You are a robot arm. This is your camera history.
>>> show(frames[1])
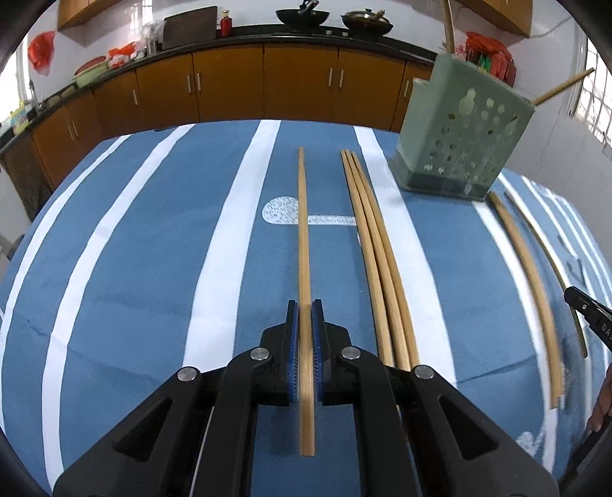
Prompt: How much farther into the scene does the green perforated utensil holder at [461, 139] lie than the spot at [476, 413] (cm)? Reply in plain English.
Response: Around 12.2 cm deeper.

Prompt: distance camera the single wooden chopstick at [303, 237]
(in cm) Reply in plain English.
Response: 16.0 cm or so.

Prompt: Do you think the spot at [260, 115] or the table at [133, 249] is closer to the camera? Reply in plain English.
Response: Pretty sure it's the table at [133, 249].

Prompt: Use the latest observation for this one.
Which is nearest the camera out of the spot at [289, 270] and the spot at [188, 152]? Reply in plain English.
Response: The spot at [289, 270] is nearer.

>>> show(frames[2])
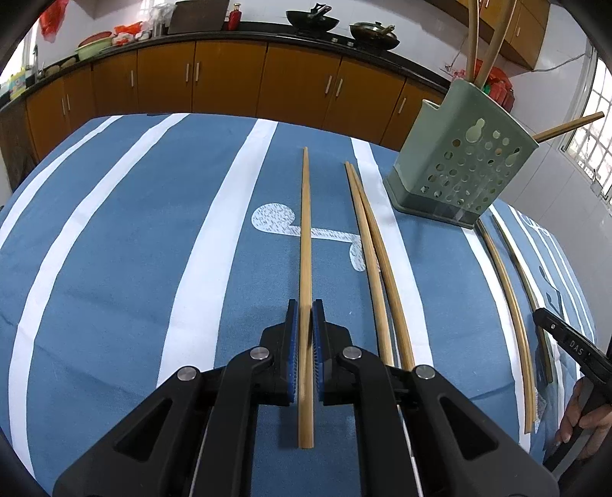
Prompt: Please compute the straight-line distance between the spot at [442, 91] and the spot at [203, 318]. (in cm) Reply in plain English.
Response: ~155.3 cm

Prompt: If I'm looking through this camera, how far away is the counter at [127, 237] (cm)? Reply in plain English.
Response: 13.0 cm, roughly.

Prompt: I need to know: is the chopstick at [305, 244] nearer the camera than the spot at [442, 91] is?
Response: Yes

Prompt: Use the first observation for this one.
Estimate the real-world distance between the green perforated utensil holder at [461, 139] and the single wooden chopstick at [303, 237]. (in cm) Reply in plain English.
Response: 17.1 cm or so.

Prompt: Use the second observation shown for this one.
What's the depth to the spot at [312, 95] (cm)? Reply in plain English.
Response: Somewhere near 106.2 cm.

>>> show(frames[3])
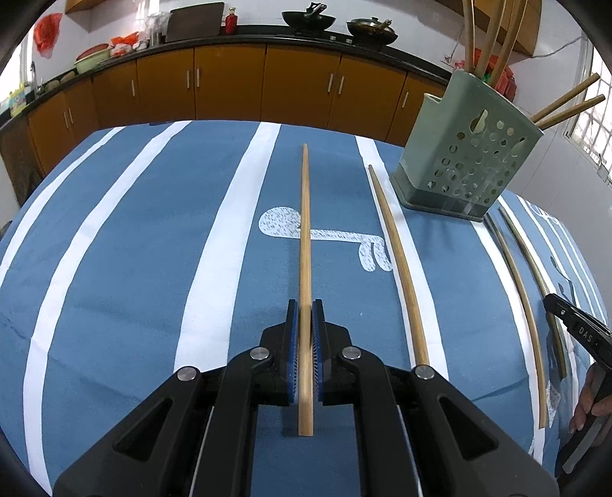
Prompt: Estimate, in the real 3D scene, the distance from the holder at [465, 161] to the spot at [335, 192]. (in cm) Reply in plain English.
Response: Straight line: 12.7 cm.

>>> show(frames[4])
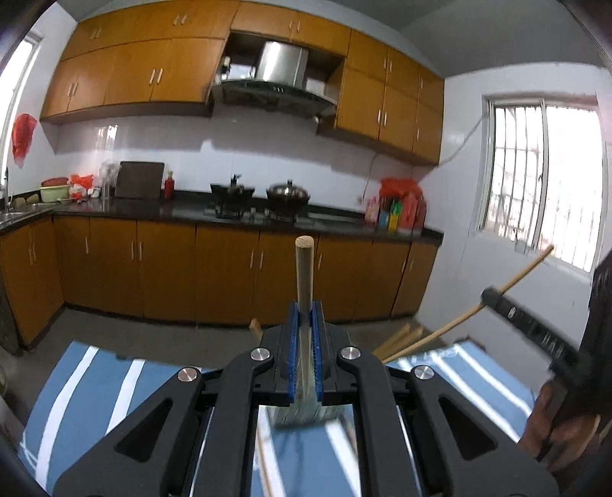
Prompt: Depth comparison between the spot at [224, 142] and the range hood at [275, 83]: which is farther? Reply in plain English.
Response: Farther: the spot at [224, 142]

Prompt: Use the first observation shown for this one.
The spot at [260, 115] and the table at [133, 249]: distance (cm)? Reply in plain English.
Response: Just about 125.2 cm.

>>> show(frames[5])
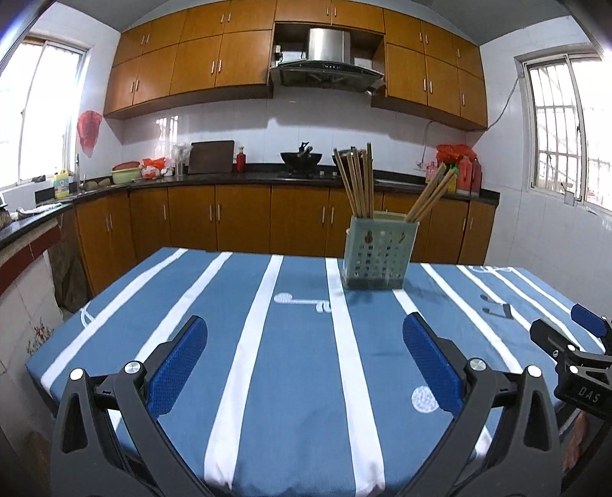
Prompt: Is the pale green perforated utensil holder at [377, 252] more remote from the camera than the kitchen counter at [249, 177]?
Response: No

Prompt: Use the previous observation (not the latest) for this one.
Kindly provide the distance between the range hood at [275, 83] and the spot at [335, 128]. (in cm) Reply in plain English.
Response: Best guess: 56.7 cm.

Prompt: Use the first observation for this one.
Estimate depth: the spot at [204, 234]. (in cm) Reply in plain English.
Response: I'd say 16.2 cm.

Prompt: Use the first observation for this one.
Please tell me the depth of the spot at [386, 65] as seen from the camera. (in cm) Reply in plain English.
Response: Roughly 92.1 cm from the viewpoint.

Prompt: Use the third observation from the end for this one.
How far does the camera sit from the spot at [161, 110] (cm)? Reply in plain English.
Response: Maybe 100.2 cm.

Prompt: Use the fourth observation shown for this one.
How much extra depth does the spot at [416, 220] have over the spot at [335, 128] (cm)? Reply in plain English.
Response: 39.1 cm behind.

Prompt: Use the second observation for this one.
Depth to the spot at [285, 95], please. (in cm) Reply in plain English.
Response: Roughly 105.7 cm from the viewpoint.

